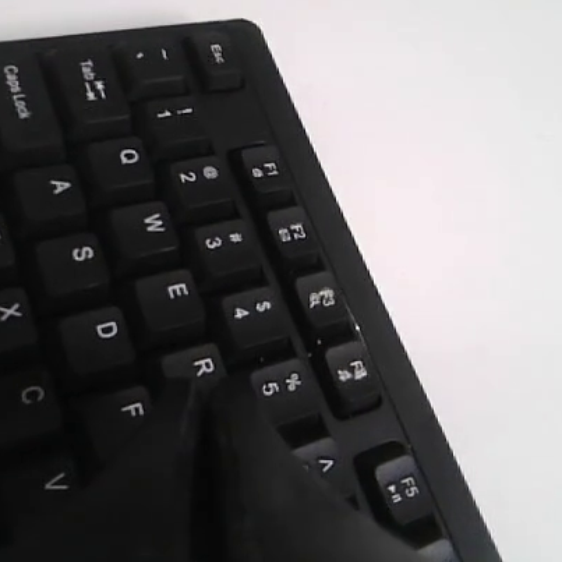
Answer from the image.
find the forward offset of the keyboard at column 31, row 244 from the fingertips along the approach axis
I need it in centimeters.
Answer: 5.0 cm
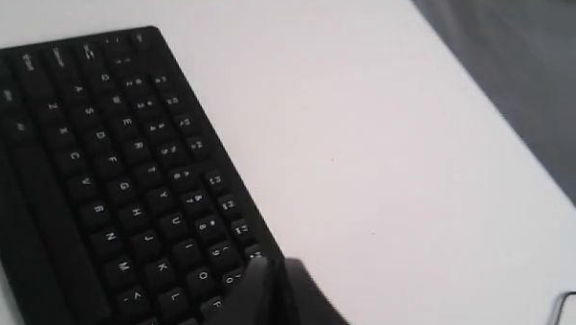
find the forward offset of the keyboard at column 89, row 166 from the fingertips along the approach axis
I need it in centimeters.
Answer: 17.6 cm
